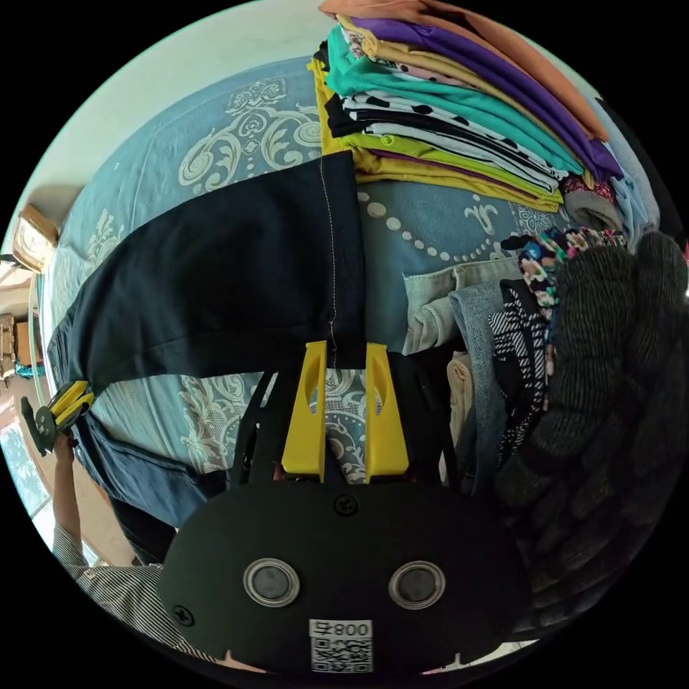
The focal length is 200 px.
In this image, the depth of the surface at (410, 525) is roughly 39 mm.
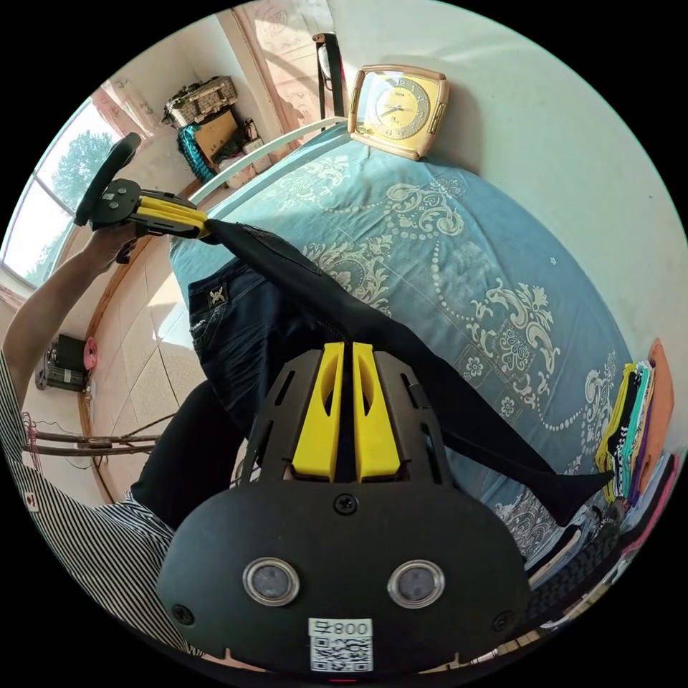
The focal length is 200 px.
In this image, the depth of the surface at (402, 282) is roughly 394 mm.
